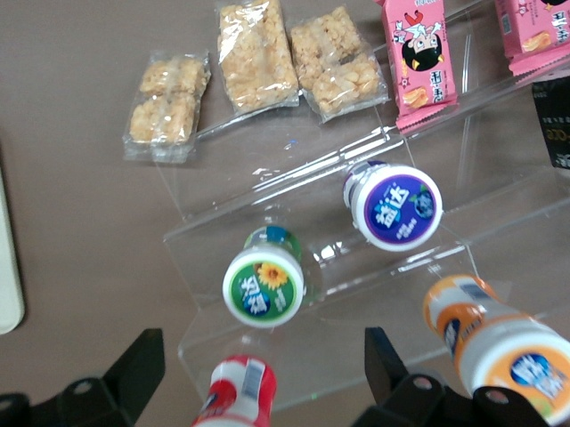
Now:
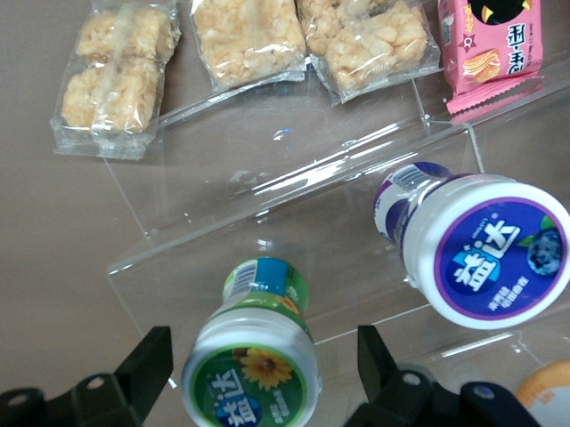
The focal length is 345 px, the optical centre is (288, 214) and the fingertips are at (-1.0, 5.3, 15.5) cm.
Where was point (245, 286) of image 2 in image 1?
[259, 238]
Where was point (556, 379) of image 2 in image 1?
[445, 285]
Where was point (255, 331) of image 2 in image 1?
[266, 253]
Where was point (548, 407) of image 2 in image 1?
[438, 301]
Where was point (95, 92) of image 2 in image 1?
[153, 116]
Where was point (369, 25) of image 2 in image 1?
[340, 70]
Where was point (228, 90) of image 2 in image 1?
[244, 114]
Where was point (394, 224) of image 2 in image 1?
[350, 197]
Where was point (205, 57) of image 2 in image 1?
[229, 92]
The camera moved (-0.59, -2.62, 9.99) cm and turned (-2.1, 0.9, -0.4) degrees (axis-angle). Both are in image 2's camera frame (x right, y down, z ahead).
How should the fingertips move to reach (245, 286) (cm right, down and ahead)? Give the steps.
Match in image 1: (259, 238)
Lens distortion: small
Corrected for the turn = (259, 238) rotated by (2.1, -0.9, 0.4) degrees = (253, 225)
Disparity in y = 225 - 286 = -61 px
Pixels from centre = 225 - 214 = 11 px
Depth = (focal length * move down - pixels from centre * move ahead) / disparity = (345 * (-2.62) - 11 * 9.99) / (-61) = (-903.9 - 109.89) / (-61) = -1013.79 / (-61) = 16.6 cm
Right of the camera = (x - centre x) * depth / focal length = (245 - 288) * 16.6 / 345 = -2.1 cm
Down from the camera = (y - centre y) * depth / focal length = (286 - 214) * 16.6 / 345 = 3.5 cm
From the fingertips = (right, down, depth) - fingertips = (-2.1, 3.5, 16.6) - (-1.0, 5.3, 15.5) = (-1.1, -1.8, 1.1) cm
Between the fingers? maybe
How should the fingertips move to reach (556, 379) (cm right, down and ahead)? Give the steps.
Match in image 1: (445, 285)
Lens distortion: small
Corrected for the turn = (445, 285) rotated by (2.1, -0.9, 0.4) degrees = (437, 273)
Disparity in x = 437 - 556 = -119 px
Pixels from centre = 437 - 288 = 149 px
Depth = (focal length * move right - pixels from centre * move ahead) / disparity = (345 * (-0.59) - 149 * 9.99) / (-119) = (-203.55 - 1488.51) / (-119) = -1692.06 / (-119) = 14.2 cm
Right of the camera = (x - centre x) * depth / focal length = (556 - 288) * 14.2 / 345 = 11.0 cm
Down from the camera = (y - centre y) * depth / focal length = (379 - 214) * 14.2 / 345 = 6.8 cm
From the fingertips = (right, down, depth) - fingertips = (11.0, 6.8, 14.2) - (-1.0, 5.3, 15.5) = (12.0, 1.5, -1.3) cm
Between the fingers? no
